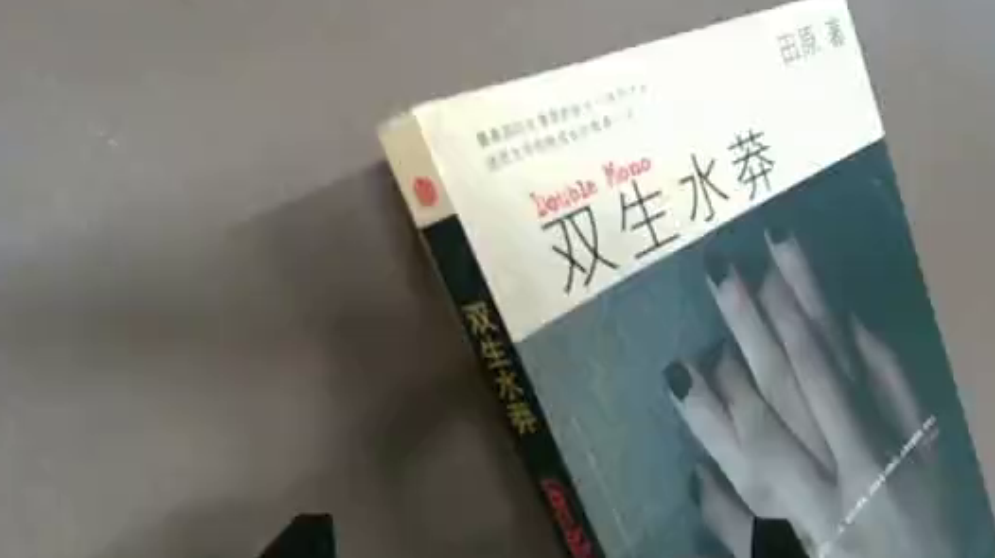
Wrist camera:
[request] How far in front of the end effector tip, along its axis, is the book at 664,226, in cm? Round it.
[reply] 3
